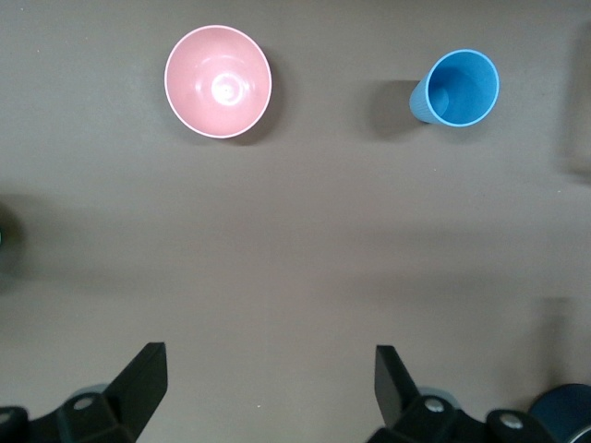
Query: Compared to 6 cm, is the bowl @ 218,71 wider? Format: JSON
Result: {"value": true}
